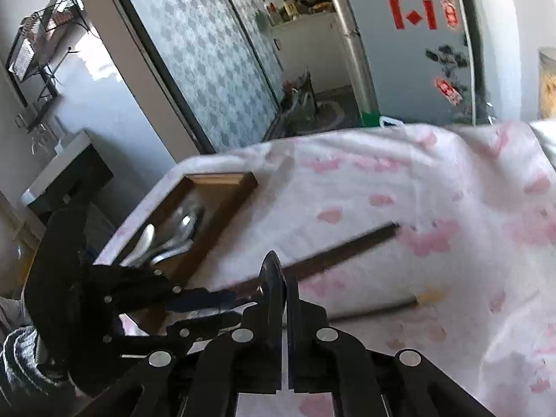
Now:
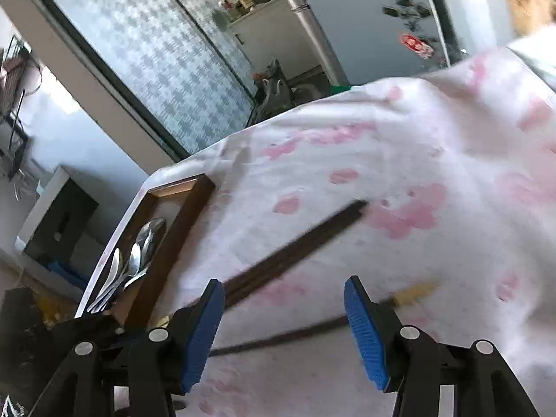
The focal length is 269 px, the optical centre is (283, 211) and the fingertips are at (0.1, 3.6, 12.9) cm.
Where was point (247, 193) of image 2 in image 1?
[292, 197]
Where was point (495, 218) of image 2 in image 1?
[495, 253]
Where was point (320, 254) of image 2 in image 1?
[358, 259]
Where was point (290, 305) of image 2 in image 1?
[330, 296]
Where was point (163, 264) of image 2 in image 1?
[203, 246]
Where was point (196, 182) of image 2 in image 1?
[243, 178]
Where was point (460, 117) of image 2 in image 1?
[481, 173]
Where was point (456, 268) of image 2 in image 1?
[462, 284]
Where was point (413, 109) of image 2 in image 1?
[444, 157]
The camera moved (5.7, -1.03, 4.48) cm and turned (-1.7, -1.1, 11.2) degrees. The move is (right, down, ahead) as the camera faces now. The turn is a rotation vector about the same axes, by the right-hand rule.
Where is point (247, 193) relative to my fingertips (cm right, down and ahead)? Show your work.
Same point in image 1: (292, 197)
Lens distortion: small
With the camera's turn undone = (292, 197) rotated by (1.7, 1.1, -11.2) degrees = (293, 187)
Shift in x = 293 - 247 = 46 px
Pixels from centre = 293 - 283 = 10 px
Depth = (focal length * move right - pixels from centre * move ahead) / shift = (269 * 5.7 - 10 * 4.48) / 46 = (1533.3 - 44.8) / 46 = 1488.5 / 46 = 32.4 cm
Right of the camera = (x - centre x) * depth / focal length = (247 - 283) * 32.4 / 269 = -4.3 cm
Down from the camera = (y - centre y) * depth / focal length = (193 - 211) * 32.4 / 269 = -2.2 cm
From the fingertips = (right, down, depth) - fingertips = (-4.3, -2.2, 32.4) - (0.1, 3.6, 12.9) = (-4.4, -5.8, 19.5) cm
Would the fingertips close on that exact spot? no
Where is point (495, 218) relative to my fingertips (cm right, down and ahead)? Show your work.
Same point in image 1: (495, 253)
Lens distortion: too large to triangulate
Depth by eye ~ 14.2 cm
Right of the camera ~ 14.6 cm
Down from the camera ~ 0.4 cm
From the fingertips = (right, down, depth) - fingertips = (14.6, 0.4, 14.2) - (0.1, 3.6, 12.9) = (14.5, -3.2, 1.3) cm
Would the fingertips close on that exact spot? no
